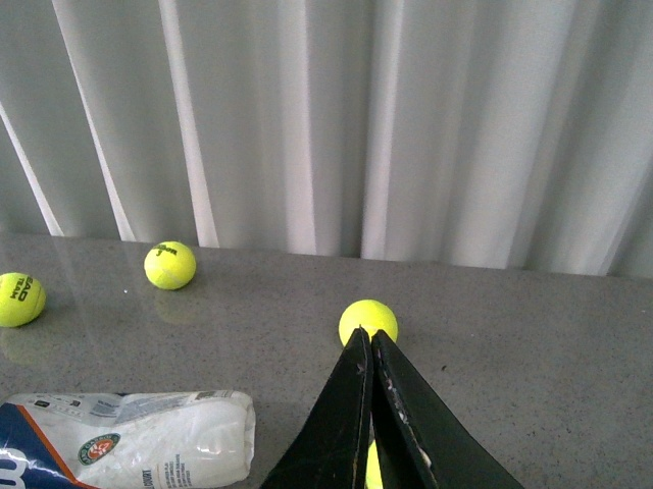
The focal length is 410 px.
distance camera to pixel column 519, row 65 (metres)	0.50
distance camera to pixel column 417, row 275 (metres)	0.63
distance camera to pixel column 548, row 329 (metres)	0.53
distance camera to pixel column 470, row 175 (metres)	0.60
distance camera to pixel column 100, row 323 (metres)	0.53
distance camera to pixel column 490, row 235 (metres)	0.63
